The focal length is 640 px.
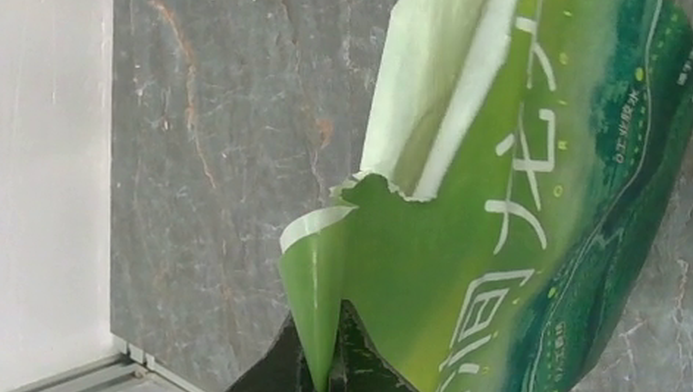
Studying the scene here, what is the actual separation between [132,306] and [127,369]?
100 millimetres

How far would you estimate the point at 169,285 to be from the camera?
60.2 cm

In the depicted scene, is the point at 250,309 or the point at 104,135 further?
the point at 104,135

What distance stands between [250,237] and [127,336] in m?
0.23

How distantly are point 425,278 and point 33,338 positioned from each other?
1.948 ft

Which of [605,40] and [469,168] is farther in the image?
[605,40]

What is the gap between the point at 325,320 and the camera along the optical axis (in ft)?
0.38

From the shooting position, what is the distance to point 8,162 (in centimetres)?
57.1

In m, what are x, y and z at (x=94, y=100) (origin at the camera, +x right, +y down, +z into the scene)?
(-0.249, -0.094, 0.625)

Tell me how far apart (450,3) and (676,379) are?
11.27 inches

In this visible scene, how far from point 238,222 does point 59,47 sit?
0.24m

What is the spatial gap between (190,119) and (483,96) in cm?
43.5

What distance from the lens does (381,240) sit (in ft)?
0.44

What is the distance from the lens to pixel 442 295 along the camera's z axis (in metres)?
0.16

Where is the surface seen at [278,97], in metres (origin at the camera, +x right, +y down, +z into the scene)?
(-0.053, -0.075, 0.493)

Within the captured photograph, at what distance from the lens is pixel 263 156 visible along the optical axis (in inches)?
20.05

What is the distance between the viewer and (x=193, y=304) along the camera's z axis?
1.920 ft

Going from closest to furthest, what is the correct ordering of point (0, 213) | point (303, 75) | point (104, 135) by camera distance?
point (303, 75) < point (0, 213) < point (104, 135)

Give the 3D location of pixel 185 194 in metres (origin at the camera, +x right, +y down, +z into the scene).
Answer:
(-0.146, -0.001, 0.572)

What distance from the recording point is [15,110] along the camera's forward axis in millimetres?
567

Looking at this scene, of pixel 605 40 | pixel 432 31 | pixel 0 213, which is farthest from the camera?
pixel 0 213

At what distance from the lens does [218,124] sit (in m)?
0.54

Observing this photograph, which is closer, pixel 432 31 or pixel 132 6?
pixel 432 31
